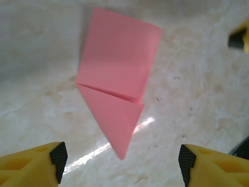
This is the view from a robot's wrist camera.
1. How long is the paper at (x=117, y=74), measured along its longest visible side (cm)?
roughly 15.5 centimeters
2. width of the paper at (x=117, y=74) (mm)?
roughly 96 millimeters
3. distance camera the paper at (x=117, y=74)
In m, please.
roughly 0.209 meters
